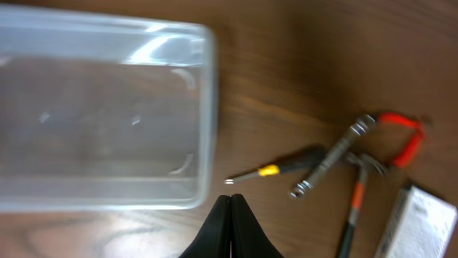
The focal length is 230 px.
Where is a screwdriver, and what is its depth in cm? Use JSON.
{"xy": [308, 158], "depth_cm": 33.0}
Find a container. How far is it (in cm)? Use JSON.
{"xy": [109, 89], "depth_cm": 31.8}
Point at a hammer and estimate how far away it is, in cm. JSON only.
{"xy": [363, 160], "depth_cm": 34.2}
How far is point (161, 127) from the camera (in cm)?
32.2
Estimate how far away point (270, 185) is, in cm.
33.4
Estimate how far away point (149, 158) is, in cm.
31.8
